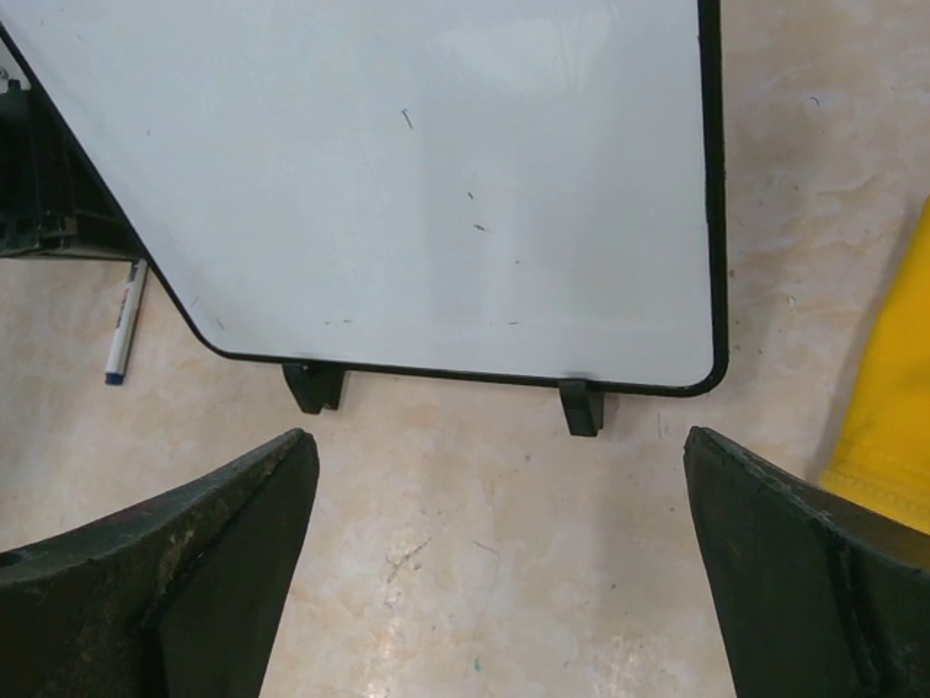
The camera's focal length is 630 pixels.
the white marker side relative to gripper (left/right) ... left
the whiteboard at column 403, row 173 left-right relation to gripper ... left
